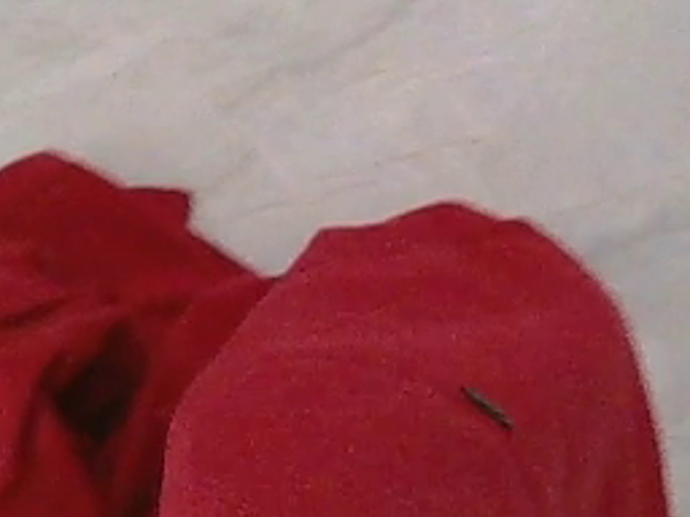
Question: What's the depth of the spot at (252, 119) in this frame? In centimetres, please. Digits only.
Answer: 39.0

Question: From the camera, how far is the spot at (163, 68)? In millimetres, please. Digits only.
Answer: 401

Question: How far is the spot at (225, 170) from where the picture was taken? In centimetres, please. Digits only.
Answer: 38.3

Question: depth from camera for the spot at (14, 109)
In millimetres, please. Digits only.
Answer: 398

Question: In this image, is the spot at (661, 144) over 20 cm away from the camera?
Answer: yes

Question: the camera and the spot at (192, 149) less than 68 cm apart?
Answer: yes

